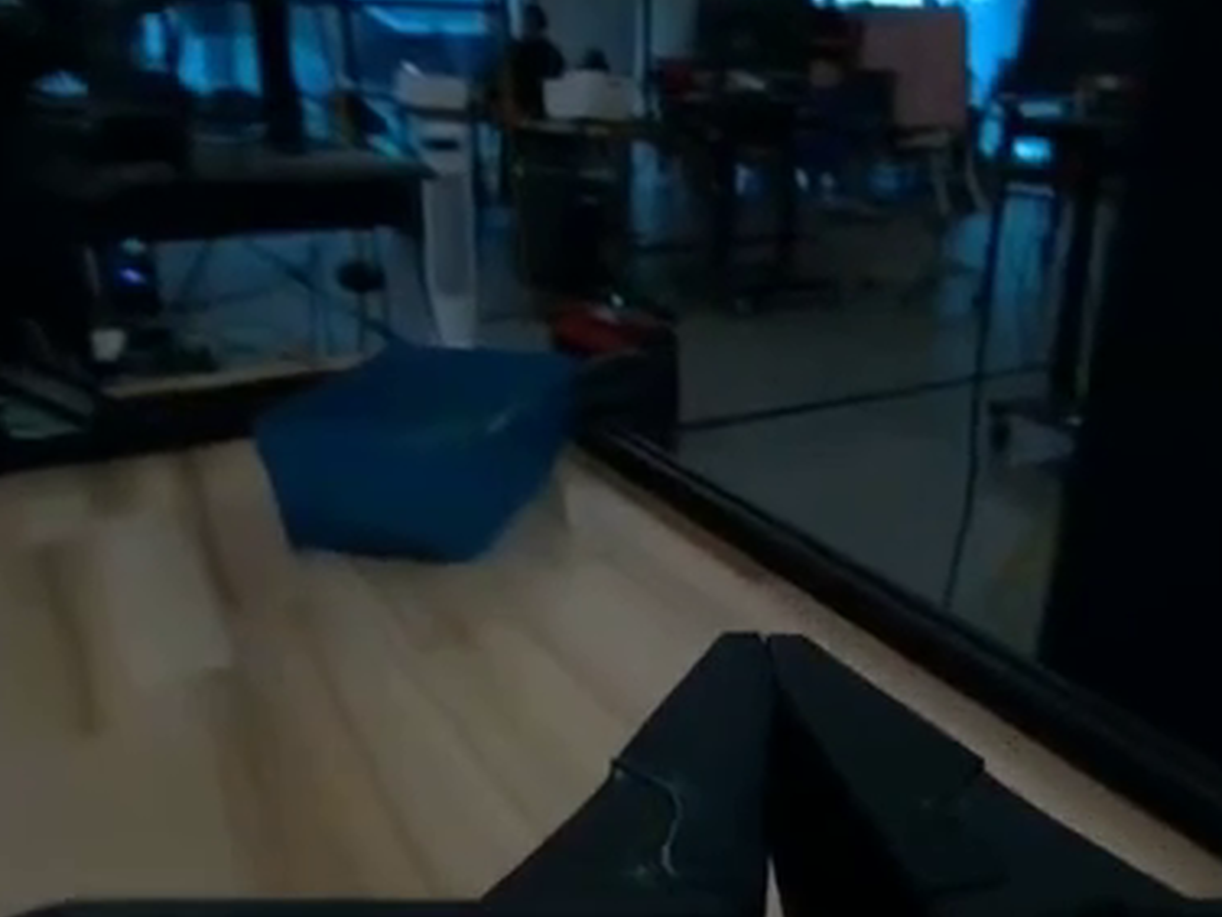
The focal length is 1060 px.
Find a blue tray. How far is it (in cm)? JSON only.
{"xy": [411, 450], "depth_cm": 52.2}
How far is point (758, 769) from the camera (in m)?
0.074
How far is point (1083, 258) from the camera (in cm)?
318.8
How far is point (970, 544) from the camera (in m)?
2.524
